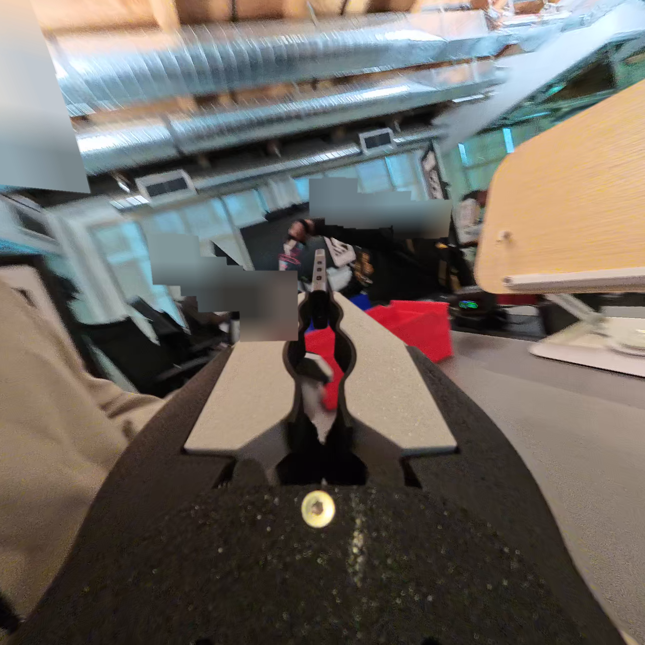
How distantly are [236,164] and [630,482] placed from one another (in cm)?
567.2

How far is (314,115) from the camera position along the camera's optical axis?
3395mm

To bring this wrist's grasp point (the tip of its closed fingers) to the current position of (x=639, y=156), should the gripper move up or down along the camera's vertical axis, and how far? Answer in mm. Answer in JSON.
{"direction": "up", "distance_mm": 164}

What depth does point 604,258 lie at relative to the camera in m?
0.305

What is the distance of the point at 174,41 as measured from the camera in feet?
7.012

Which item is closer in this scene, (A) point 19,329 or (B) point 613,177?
(A) point 19,329

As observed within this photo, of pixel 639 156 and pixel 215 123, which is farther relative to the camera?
pixel 215 123

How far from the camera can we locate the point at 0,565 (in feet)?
0.568

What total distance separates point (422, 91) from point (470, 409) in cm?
507.2

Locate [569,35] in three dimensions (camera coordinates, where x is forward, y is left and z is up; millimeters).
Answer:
(3571, -3260, 3788)

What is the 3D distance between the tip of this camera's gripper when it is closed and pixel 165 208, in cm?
581.6

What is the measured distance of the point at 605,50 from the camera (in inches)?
146.54

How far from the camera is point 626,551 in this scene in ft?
0.575

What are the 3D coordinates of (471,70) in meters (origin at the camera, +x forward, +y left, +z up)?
(3.972, -2.182, 3.700)

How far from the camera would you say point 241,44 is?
228.8 cm

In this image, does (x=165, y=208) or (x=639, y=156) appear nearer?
(x=639, y=156)

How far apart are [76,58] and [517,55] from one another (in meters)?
5.648

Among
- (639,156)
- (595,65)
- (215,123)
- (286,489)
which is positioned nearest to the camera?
(286,489)

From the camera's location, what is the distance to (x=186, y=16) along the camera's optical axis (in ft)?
8.089

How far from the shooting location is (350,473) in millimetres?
286

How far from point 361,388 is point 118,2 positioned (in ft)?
12.534

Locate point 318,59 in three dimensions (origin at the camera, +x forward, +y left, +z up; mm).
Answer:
(2674, 38, 2600)

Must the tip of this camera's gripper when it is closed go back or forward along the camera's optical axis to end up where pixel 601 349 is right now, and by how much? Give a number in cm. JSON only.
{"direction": "forward", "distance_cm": 22.8}

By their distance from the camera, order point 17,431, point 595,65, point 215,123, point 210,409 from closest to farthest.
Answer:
point 210,409, point 17,431, point 215,123, point 595,65

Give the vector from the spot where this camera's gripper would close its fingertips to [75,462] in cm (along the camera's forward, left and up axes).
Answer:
(8.7, 21.7, -13.9)

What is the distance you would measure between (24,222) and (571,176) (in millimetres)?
5360

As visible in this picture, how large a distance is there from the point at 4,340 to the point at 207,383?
305mm
